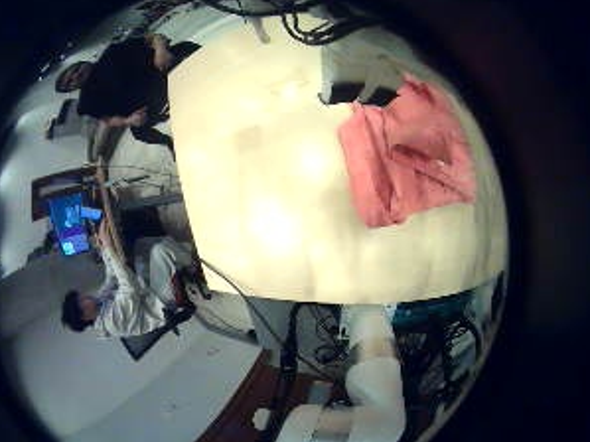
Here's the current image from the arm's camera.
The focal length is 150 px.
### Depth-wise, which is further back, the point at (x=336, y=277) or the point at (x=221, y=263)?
the point at (x=221, y=263)

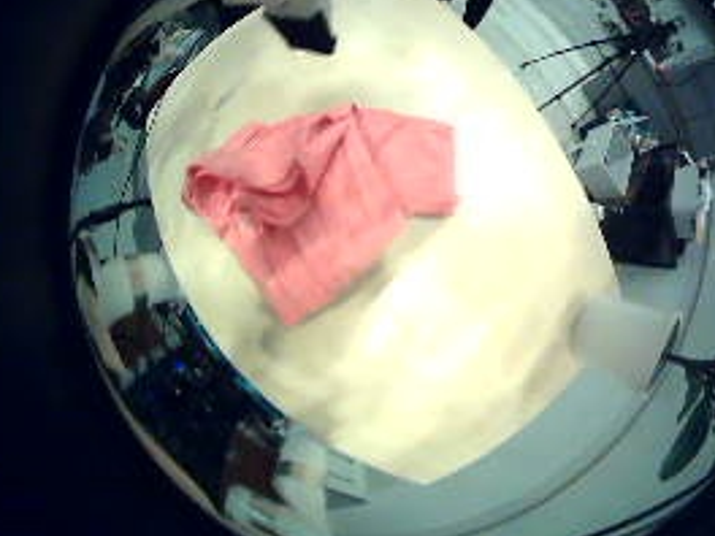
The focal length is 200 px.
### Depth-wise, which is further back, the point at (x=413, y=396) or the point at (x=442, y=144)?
the point at (x=413, y=396)

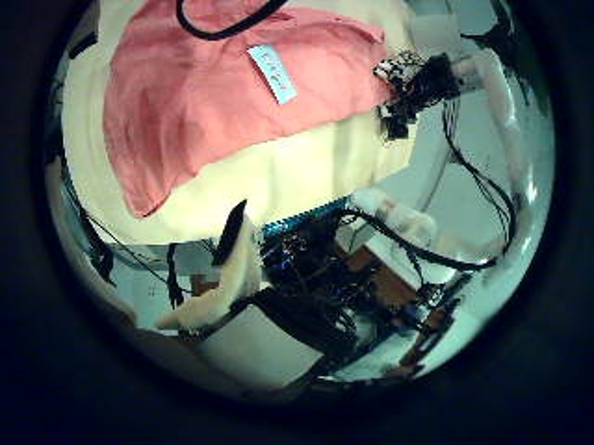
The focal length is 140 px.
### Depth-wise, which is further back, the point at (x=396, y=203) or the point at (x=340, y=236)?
the point at (x=340, y=236)

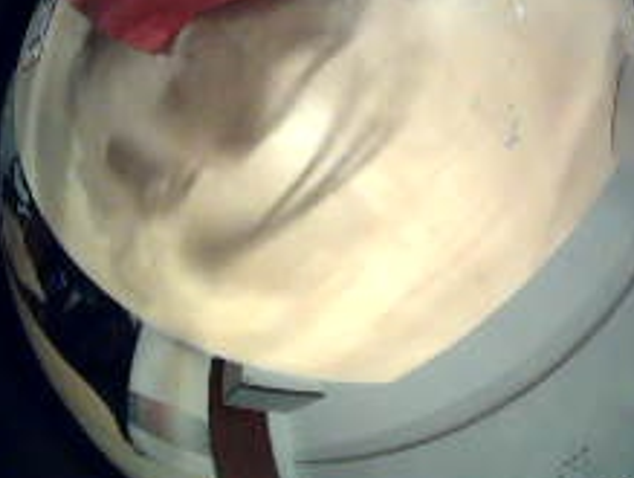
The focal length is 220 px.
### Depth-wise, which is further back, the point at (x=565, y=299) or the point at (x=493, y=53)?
the point at (x=565, y=299)

